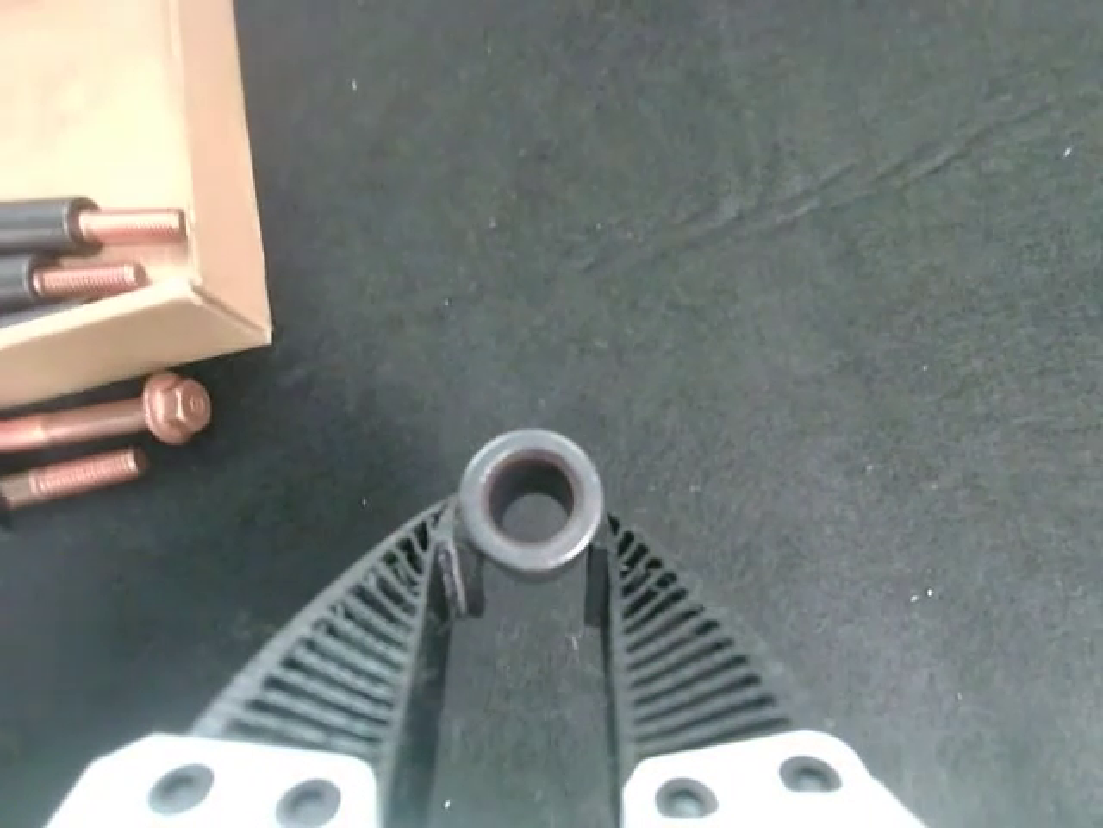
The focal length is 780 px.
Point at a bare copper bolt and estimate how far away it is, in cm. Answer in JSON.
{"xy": [174, 404], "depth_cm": 21.9}
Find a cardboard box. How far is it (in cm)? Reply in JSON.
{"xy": [121, 90], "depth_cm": 26.2}
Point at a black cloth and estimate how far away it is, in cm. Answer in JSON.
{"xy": [767, 249], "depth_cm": 22.1}
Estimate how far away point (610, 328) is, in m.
0.223
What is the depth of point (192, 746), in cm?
7.7
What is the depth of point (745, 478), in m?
0.209
